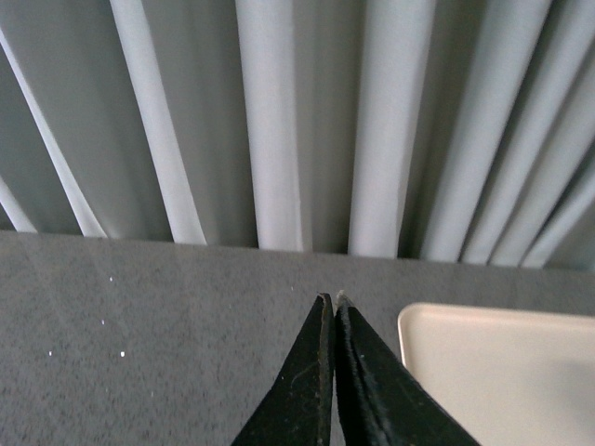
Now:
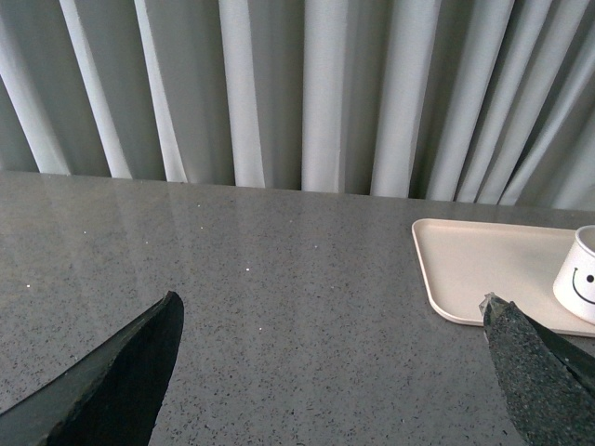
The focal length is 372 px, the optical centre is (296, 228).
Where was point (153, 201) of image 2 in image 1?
[52, 272]
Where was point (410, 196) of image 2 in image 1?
[399, 254]
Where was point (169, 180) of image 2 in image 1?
[85, 234]
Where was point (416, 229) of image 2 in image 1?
[404, 323]
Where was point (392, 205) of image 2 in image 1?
[374, 273]
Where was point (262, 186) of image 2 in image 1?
[203, 242]
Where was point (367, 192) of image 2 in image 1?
[344, 247]
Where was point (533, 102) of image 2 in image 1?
[577, 137]
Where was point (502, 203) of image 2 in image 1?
[525, 266]
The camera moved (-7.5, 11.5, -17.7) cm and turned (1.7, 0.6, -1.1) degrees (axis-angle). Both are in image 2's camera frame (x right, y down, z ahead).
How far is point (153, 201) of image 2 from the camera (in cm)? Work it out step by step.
Match in image 1: (52, 272)
Lens distortion: small
Corrected for the turn = (52, 272) rotated by (-1.7, -0.6, 1.1) degrees = (45, 279)
Parallax in x = 45 - 153 = -108 px
Pixels from centre = 45 - 296 = -251 px
Depth = (focal length · move right - pixels from centre · move ahead) / parallax = (372 · (-7.5) - (-251) · (-17.7)) / (-108) = (-2790 - 4442.7) / (-108) = -7232.7 / (-108) = 67.0 cm
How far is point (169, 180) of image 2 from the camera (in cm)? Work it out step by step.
Match in image 1: (85, 234)
Lens distortion: small
Corrected for the turn = (85, 234) rotated by (-1.7, -0.6, 1.1) degrees = (79, 241)
Parallax in x = 79 - 169 = -90 px
Pixels from centre = 79 - 296 = -217 px
Depth = (focal length · move right - pixels from centre · move ahead) / parallax = (372 · (-7.5) - (-217) · (-17.7)) / (-90) = (-2790 - 3840.9) / (-90) = -6630.9 / (-90) = 73.7 cm
